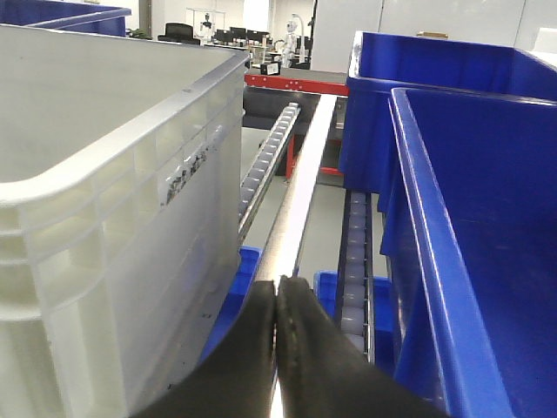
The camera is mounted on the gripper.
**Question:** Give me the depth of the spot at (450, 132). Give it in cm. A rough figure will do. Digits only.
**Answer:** 54

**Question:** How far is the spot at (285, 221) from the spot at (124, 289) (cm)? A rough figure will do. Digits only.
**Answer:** 30

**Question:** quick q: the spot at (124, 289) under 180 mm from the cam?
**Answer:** No.

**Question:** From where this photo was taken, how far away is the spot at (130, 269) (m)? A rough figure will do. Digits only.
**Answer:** 0.23

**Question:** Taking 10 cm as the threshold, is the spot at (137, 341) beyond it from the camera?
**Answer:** Yes.

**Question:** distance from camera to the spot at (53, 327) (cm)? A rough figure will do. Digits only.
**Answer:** 19

